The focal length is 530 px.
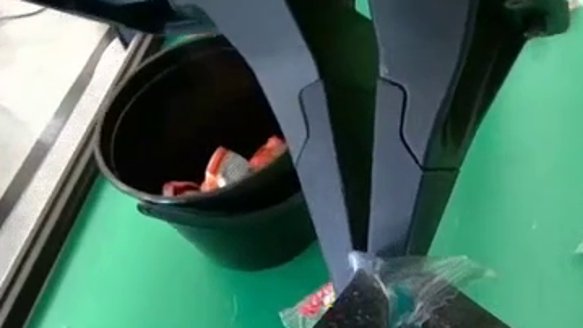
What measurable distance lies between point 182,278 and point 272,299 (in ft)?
0.25

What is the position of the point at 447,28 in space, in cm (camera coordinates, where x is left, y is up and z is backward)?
(-2.7, 2.4, -9.1)

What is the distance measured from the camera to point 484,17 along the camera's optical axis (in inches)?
4.12

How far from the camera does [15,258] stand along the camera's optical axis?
0.43 m

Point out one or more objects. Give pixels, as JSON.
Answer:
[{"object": "clear-wrapped candy", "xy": [426, 283]}, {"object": "black cup", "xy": [203, 171]}]

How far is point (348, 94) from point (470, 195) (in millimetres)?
292

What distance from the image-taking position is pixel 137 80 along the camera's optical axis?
0.38 metres

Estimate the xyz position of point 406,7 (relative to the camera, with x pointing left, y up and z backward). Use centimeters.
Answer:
(-2.1, 2.8, -9.3)

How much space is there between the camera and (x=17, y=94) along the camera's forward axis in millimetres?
2167

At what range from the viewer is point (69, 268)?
435 millimetres

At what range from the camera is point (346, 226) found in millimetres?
110

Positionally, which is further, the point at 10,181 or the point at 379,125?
the point at 10,181

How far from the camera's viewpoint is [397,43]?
9.7cm

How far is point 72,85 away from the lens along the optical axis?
6.943ft

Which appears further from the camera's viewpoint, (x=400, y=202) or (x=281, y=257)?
(x=281, y=257)

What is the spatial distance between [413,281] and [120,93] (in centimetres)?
31.4

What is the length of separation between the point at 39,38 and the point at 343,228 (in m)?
2.59

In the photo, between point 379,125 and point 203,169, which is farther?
point 203,169
